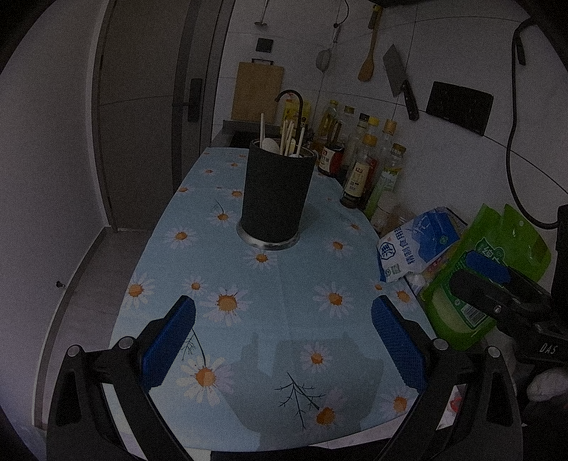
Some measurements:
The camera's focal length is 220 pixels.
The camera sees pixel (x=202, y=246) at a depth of 34.7cm.
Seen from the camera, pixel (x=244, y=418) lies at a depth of 16.0cm.
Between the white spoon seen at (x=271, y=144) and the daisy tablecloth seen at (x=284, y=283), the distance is 22.6cm.
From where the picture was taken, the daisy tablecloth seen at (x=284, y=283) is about 32.0cm away.
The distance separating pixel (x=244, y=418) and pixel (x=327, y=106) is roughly 120.6cm.
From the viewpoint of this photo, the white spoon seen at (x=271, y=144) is 34.4cm away.
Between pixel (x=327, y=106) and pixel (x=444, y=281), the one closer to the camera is pixel (x=444, y=281).
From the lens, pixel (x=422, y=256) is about 33.9cm away.
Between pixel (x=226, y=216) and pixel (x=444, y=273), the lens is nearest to pixel (x=444, y=273).
